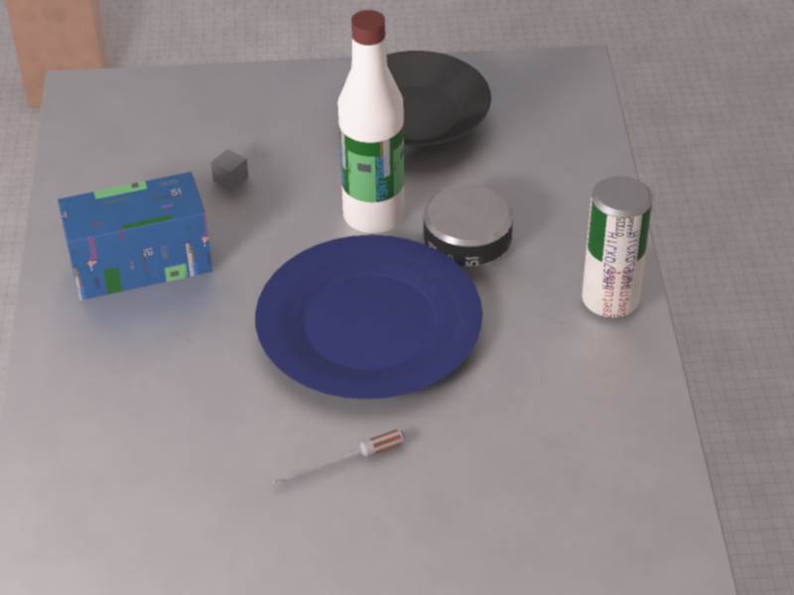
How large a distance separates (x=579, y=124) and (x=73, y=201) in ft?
1.731

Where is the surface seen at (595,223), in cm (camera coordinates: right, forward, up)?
(17.3, 149.7, 6.5)

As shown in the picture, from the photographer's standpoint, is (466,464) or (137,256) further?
(137,256)

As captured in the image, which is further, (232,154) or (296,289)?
(232,154)

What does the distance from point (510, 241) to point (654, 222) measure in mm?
1204

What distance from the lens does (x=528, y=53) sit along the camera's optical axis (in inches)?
72.67

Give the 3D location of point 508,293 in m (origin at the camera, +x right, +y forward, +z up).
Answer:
(0.104, 1.593, 0.004)

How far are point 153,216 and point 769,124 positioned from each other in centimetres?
166.1

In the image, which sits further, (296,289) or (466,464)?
(296,289)

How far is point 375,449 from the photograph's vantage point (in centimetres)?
145.1

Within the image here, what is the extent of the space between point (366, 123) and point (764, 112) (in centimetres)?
158.5

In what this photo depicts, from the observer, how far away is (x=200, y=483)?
1440 mm

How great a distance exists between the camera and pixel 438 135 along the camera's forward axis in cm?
174.6

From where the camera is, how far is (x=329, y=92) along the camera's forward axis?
180.3 centimetres

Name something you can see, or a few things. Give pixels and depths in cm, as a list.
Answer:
- bottle (371, 132): 156.1 cm

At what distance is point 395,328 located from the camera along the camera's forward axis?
1557 mm

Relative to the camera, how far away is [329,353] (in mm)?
1537

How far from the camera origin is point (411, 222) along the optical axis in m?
1.661
